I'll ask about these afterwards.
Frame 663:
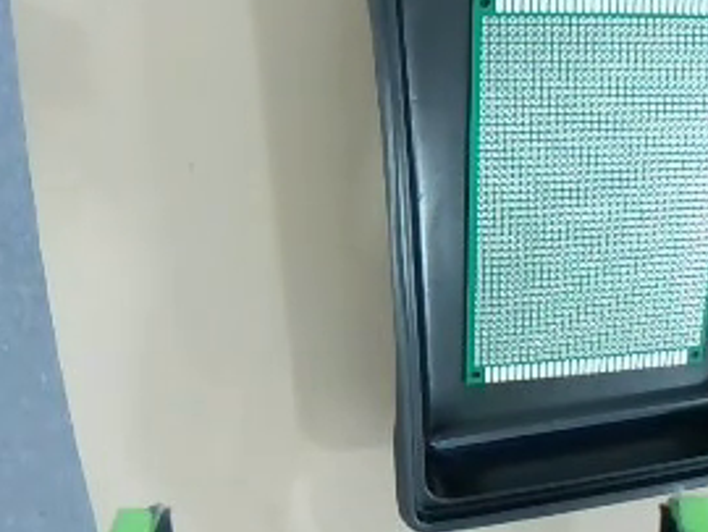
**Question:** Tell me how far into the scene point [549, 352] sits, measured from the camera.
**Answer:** 11.3 inches

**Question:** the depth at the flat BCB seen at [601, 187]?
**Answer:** 10.6 inches

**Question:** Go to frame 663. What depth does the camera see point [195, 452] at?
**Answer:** 11.5 inches

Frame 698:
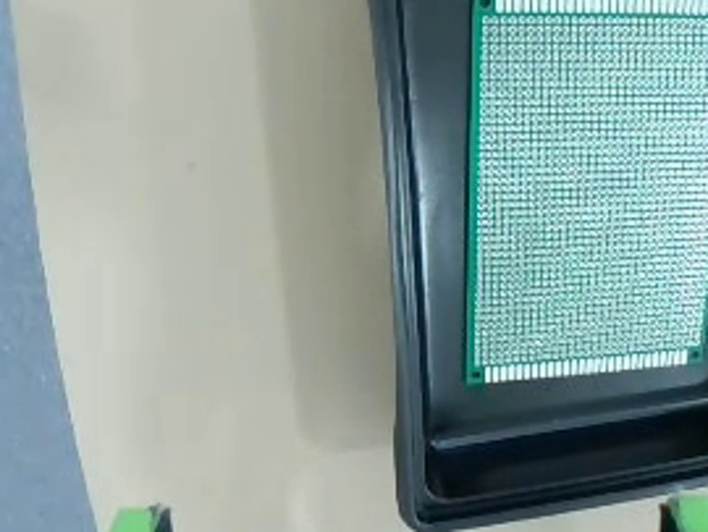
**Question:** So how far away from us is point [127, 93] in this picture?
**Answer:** 9.8 inches

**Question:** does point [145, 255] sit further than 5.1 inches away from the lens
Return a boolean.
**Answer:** true

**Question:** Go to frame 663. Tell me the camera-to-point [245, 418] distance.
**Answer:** 11.4 inches

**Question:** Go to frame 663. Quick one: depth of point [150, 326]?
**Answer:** 10.8 inches

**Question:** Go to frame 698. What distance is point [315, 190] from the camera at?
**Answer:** 10.4 inches

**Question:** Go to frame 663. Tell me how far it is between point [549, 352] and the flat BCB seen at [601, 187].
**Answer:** 2.2 inches

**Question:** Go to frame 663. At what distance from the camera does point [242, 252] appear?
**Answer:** 10.6 inches

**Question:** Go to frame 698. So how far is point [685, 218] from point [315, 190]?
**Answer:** 4.4 inches

